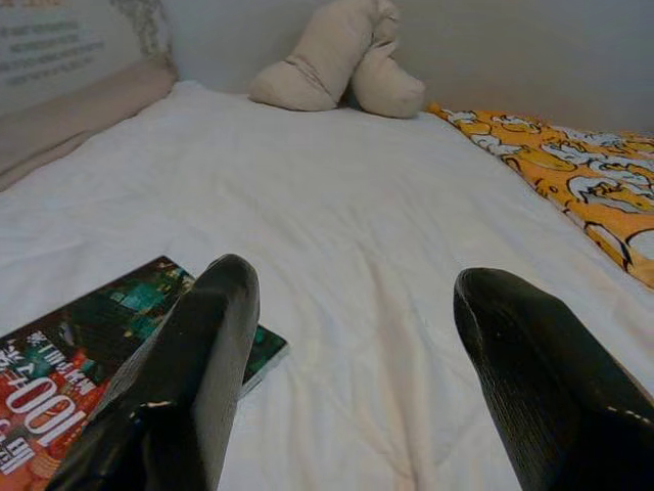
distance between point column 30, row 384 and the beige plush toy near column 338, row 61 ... 103.3 centimetres
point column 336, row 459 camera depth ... 25.7 centimetres
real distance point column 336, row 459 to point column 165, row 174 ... 48.9 centimetres
